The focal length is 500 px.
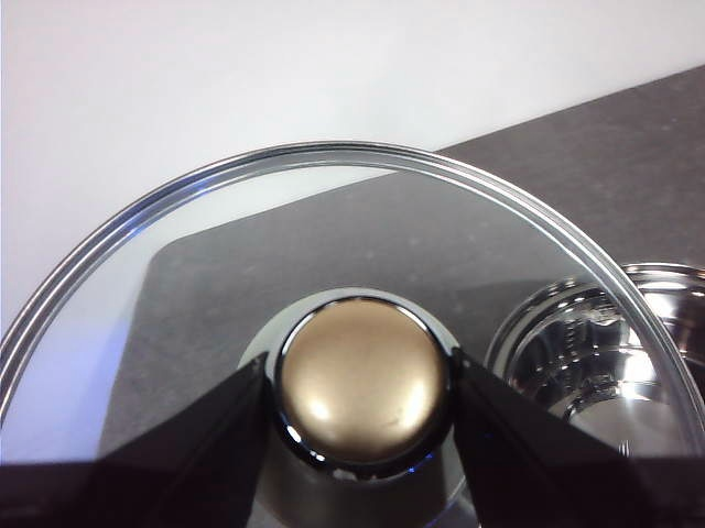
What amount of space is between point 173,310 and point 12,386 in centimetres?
62.4

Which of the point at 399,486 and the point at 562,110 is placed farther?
the point at 562,110

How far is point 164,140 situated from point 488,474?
2.459ft

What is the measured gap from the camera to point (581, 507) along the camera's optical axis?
0.217ft

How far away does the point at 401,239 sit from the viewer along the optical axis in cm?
72.2

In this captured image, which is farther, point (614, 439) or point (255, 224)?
point (255, 224)

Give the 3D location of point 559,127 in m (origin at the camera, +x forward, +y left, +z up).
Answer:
(0.812, -0.320, 0.223)

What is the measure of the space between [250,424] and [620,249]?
60.1 cm

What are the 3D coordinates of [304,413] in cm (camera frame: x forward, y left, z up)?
(10.4, 1.2, -3.1)

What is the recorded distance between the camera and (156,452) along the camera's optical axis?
8.1 centimetres

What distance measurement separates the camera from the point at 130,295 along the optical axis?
0.883 metres

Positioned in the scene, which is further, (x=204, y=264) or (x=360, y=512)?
(x=204, y=264)

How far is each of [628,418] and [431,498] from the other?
1.322ft

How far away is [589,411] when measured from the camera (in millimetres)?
451

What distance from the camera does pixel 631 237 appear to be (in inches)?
23.97

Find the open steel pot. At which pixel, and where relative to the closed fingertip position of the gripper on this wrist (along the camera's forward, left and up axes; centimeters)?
(599, 353), offset (30.4, -20.8, -5.0)

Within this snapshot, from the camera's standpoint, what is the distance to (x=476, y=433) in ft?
0.338

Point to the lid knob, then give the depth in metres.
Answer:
(365, 391), 0.104 metres

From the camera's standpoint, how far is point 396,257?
27.42 inches
